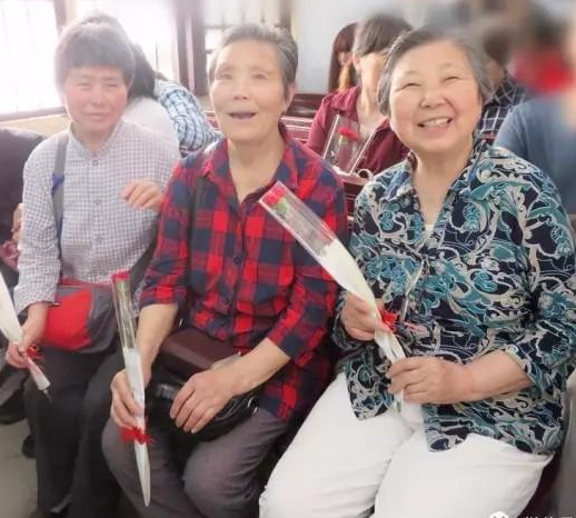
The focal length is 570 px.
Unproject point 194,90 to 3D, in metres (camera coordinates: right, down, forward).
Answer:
(-0.17, -0.31, 1.05)

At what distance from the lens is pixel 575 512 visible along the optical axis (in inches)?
24.0

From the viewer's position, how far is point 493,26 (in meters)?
0.52

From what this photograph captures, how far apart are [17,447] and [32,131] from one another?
2.79ft

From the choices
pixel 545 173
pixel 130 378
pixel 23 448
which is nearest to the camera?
pixel 545 173

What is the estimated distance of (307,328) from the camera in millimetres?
1044

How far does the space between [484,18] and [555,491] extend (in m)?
0.66

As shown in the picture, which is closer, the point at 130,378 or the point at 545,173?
the point at 545,173

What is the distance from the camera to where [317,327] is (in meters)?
1.05

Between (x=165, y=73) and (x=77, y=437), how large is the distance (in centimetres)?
81

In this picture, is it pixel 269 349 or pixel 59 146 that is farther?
pixel 59 146

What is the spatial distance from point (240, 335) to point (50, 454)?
534 mm

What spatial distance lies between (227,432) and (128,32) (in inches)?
31.2

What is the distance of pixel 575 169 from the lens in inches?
19.0

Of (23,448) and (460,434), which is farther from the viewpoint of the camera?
(23,448)

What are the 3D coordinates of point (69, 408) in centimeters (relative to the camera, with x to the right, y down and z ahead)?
(-46, 31, 123)

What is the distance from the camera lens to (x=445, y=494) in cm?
83

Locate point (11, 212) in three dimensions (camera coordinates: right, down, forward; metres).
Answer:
(-0.77, -0.13, 1.61)

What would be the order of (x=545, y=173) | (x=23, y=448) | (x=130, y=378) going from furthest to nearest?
(x=23, y=448), (x=130, y=378), (x=545, y=173)

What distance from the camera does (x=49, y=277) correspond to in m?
1.26

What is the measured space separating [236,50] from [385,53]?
0.85 feet

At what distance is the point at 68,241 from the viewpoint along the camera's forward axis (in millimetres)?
1247

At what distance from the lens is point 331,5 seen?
2.04 feet
